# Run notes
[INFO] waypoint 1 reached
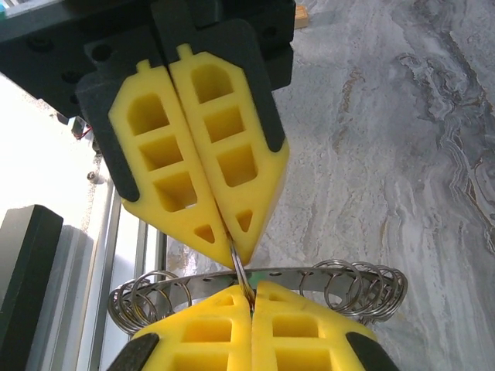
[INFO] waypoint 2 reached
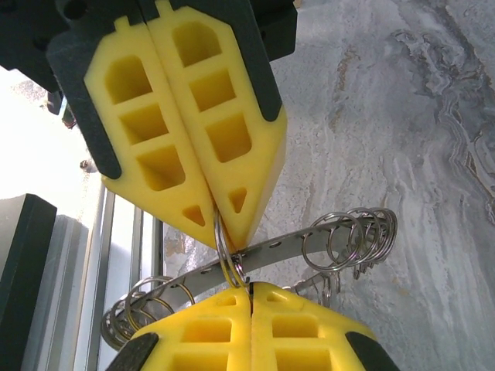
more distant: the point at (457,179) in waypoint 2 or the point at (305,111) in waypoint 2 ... the point at (305,111) in waypoint 2
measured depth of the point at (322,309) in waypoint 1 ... 3 inches
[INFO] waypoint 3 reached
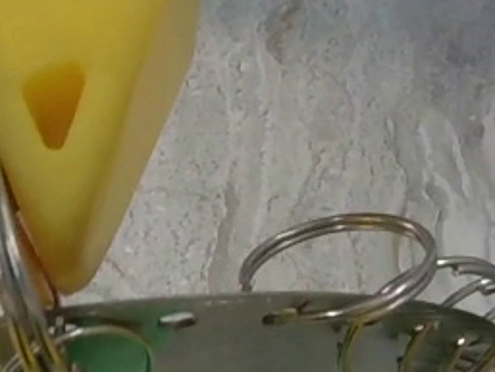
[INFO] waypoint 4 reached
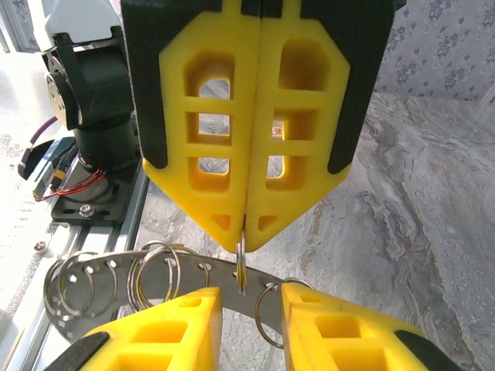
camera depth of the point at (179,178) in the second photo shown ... 4 inches
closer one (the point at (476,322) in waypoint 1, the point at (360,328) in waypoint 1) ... the point at (360,328) in waypoint 1
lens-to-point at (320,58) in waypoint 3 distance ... 11 inches
